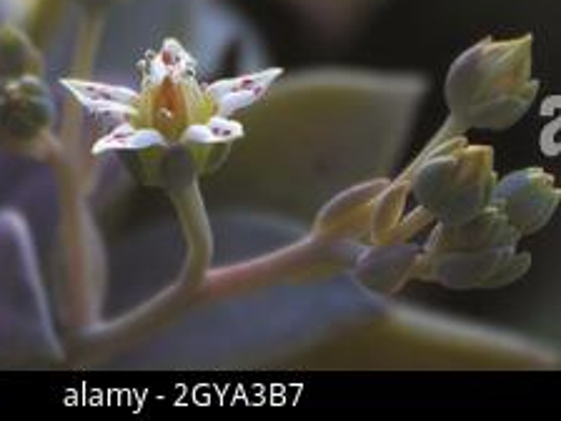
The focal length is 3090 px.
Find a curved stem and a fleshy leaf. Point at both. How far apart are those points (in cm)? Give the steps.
Curved stem: at (76, 194), depth ≈ 27.0 cm
Fleshy leaf: at (239, 317), depth ≈ 28.2 cm
Difference across the image ≈ 1.9 cm
Depth difference = 28.2 - 27.0 = 1.2 cm
Distance = √(difference across the image² + depth difference²) = √(1.9² + 1.2²) = 2.2 cm
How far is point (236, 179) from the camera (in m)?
0.301
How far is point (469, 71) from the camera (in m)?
0.252
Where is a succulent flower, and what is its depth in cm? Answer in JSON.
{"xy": [171, 111], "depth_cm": 24.5}
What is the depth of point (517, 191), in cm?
24.9
